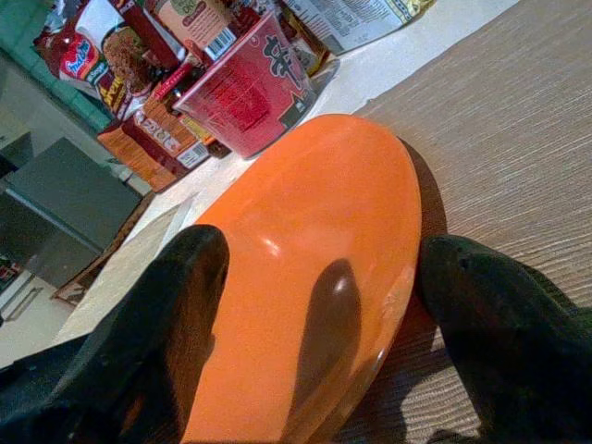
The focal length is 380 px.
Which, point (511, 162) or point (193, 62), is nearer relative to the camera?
point (511, 162)

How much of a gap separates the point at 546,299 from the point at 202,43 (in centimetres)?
34.9

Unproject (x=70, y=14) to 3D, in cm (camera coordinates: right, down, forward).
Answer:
(-26.7, -24.2, 44.2)

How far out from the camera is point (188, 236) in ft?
0.30

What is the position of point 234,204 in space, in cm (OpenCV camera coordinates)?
(-3.9, -0.8, 23.6)

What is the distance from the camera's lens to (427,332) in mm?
98

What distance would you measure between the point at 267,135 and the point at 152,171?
0.29m

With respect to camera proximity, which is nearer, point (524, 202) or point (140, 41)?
point (524, 202)

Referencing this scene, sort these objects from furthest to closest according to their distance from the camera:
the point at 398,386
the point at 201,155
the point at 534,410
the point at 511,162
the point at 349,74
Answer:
the point at 201,155 → the point at 349,74 → the point at 511,162 → the point at 398,386 → the point at 534,410

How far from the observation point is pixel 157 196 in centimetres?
59.0

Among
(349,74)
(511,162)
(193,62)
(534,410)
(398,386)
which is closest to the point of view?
(534,410)

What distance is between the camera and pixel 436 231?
4.95 inches

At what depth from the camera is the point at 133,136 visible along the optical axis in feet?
1.68

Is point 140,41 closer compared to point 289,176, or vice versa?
point 289,176

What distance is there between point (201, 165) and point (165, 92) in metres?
0.13

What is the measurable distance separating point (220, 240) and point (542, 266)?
0.268 feet

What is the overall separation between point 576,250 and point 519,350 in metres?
0.04

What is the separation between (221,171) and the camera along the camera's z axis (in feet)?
1.36

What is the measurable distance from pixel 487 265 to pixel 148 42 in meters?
0.46

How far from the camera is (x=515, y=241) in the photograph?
0.335ft

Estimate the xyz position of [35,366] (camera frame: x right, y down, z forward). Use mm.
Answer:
(-94, 54, 135)

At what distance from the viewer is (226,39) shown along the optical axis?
33.7 centimetres

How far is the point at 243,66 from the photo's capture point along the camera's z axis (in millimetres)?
298
